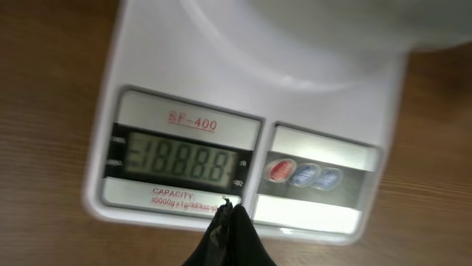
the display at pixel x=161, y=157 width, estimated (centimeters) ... 1.8
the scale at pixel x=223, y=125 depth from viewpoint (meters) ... 0.117
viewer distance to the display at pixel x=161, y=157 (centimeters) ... 11.2
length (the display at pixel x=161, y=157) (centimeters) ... 5.1
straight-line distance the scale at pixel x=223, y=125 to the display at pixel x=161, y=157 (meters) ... 0.033
